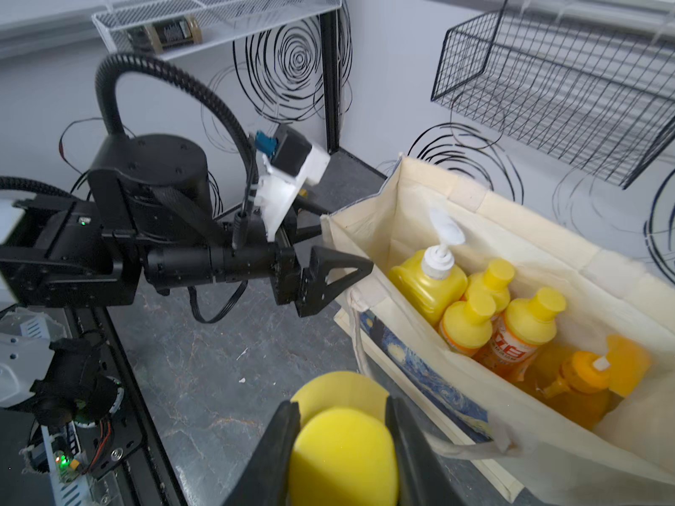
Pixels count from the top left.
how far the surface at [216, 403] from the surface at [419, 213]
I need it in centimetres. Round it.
roughly 43 centimeters
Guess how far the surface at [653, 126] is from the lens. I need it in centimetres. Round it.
It's roughly 39 centimeters from the lens.
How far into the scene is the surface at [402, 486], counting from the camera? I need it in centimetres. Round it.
Somewhere near 7 centimeters.
